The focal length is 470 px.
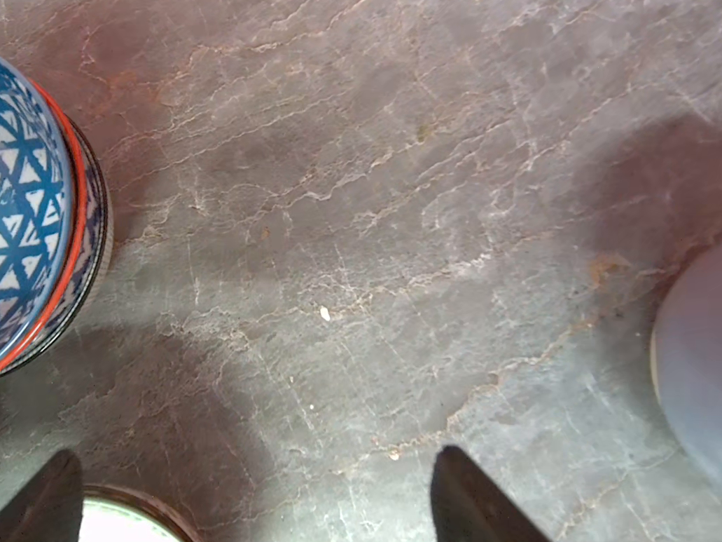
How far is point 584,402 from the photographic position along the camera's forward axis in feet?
0.805

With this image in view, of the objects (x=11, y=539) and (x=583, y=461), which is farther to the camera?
(x=583, y=461)

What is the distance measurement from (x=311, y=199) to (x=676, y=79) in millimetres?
189

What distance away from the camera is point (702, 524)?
24.7cm

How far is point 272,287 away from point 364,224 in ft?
0.176

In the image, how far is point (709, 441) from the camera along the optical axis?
203 millimetres

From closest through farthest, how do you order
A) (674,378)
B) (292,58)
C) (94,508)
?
1. (94,508)
2. (674,378)
3. (292,58)

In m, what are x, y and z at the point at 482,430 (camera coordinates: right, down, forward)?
(0.050, 0.064, 0.238)

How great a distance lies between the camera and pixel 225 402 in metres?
0.222

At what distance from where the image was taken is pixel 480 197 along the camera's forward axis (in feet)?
0.815

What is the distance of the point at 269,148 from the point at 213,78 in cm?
4.9

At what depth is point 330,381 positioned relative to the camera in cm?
23.0

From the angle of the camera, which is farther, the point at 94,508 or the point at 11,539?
the point at 94,508

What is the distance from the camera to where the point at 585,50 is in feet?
0.864

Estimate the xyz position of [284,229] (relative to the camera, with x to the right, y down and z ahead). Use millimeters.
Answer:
(-39, -20, 233)

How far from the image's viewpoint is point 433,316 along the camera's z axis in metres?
0.240

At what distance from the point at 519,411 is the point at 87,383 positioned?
0.655 feet

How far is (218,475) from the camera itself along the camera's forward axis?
21.9 centimetres

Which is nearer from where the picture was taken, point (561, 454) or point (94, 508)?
point (94, 508)

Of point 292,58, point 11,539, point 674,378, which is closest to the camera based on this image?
point 11,539

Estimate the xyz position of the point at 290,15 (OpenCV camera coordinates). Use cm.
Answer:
(-3.8, -13.1, 24.4)

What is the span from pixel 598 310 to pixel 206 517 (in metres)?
0.198

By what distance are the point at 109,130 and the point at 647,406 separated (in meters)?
0.281
